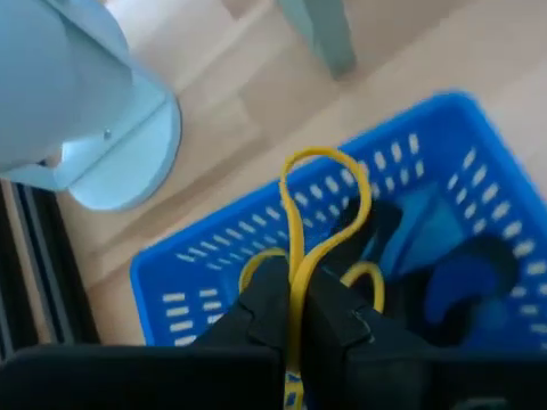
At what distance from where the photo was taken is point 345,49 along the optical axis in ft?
0.628

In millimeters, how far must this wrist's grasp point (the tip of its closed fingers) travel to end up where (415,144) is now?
79

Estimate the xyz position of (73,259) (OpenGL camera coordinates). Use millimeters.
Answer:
(-145, -39, -258)

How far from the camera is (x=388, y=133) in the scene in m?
0.136

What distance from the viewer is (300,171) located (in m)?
0.145

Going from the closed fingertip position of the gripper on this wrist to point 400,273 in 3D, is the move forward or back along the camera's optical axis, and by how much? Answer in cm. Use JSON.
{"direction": "forward", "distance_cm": 6.1}

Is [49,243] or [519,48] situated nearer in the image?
[519,48]

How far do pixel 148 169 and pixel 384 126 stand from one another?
0.520 ft

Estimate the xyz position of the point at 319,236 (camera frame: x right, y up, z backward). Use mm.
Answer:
(23, -16, -193)

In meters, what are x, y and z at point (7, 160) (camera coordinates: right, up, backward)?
(-0.124, 0.021, -0.164)

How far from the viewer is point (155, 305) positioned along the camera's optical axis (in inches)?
6.51

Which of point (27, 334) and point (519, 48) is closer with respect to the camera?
point (519, 48)

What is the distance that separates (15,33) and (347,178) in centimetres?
14.2

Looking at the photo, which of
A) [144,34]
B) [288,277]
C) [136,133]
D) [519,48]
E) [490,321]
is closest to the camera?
[288,277]

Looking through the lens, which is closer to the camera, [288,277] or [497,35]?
[288,277]

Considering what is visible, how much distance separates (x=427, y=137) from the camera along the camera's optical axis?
0.467 feet

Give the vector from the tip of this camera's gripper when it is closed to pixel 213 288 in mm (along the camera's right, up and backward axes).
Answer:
(-37, -26, -91)

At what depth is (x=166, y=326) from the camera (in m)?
0.165

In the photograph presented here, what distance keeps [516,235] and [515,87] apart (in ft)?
0.279

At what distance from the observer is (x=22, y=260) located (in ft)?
0.919

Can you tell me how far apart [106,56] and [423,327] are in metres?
0.205

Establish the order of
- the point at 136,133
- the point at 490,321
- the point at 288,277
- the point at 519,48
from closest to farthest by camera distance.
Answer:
the point at 288,277 < the point at 490,321 < the point at 519,48 < the point at 136,133

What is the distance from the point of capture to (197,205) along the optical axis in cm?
22.8

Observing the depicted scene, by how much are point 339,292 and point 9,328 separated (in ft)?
0.879

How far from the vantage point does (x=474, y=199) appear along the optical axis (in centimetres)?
14.8

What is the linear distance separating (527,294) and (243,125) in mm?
163

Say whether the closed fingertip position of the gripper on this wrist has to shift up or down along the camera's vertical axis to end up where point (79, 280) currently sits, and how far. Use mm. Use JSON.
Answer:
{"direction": "down", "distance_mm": 33}
